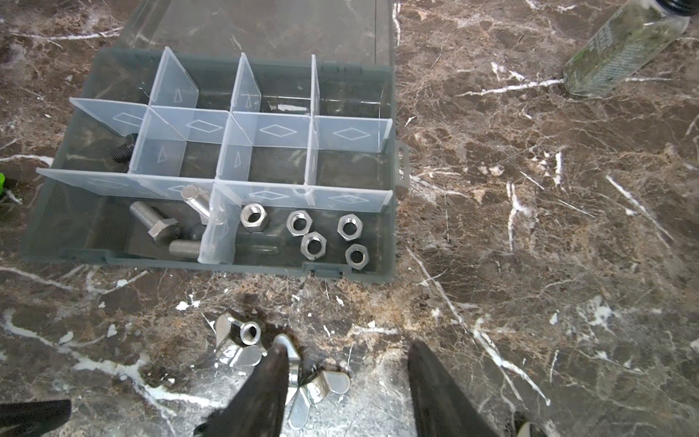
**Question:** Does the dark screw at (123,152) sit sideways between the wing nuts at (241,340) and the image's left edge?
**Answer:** yes

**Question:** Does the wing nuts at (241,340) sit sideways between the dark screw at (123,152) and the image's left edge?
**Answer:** no

